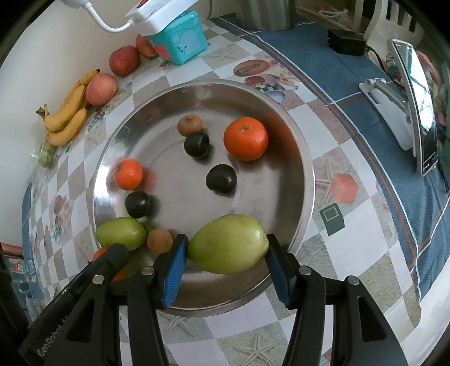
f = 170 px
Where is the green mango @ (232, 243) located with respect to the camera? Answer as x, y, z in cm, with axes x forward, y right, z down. (9.9, 0.5, 2.9)
